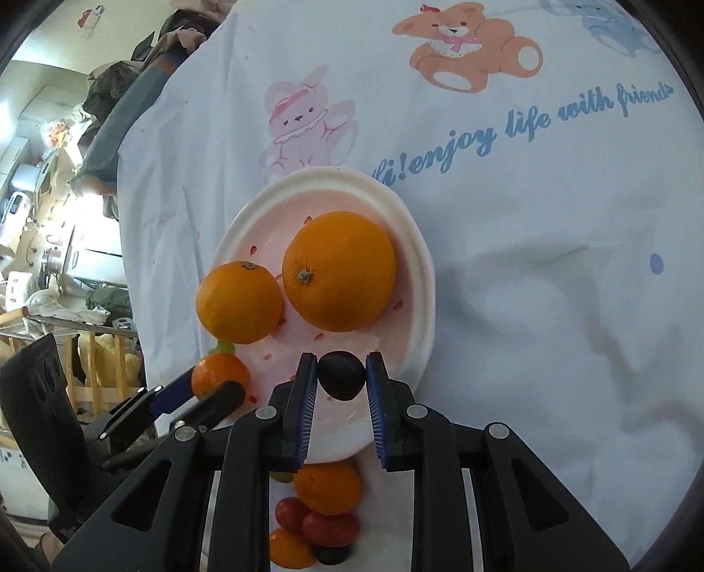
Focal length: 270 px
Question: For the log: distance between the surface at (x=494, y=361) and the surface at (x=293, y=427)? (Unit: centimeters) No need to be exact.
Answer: 9

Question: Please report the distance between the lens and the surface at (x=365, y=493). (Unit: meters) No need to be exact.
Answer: 0.14

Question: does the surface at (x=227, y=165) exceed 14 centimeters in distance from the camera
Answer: Yes

